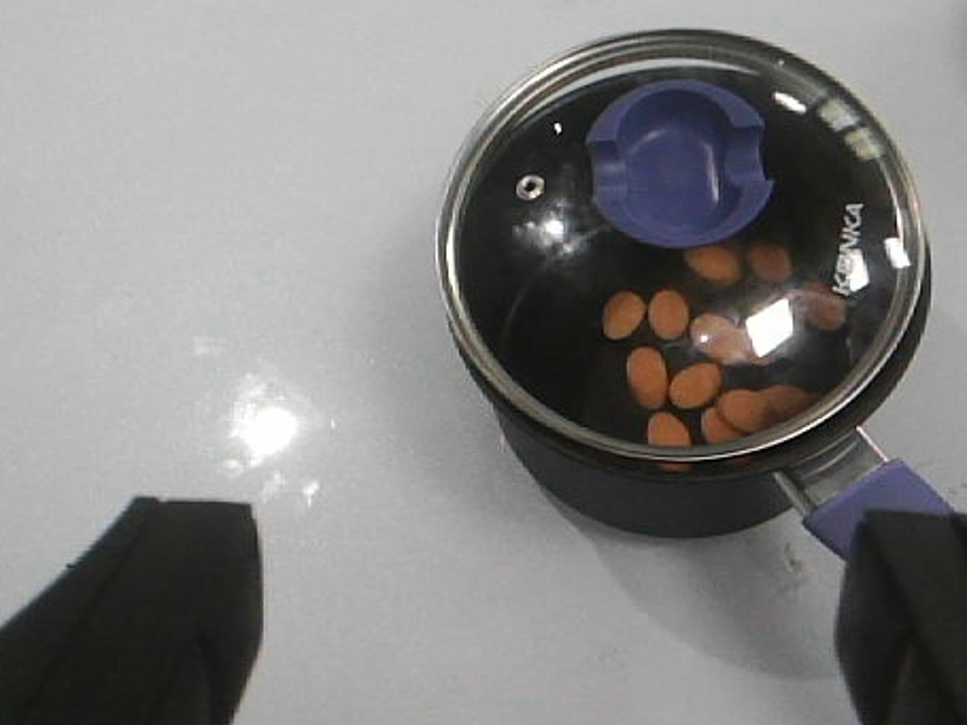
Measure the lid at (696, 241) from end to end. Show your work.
Real size ~ 17.0 cm
Opposite edges: (444, 295), (914, 196)
Size in the image = sqrt((914 - 444)**2 + (295 - 196)**2) = 480 px
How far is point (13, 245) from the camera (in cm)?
51.0
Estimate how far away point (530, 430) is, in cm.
35.0
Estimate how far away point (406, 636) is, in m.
0.405
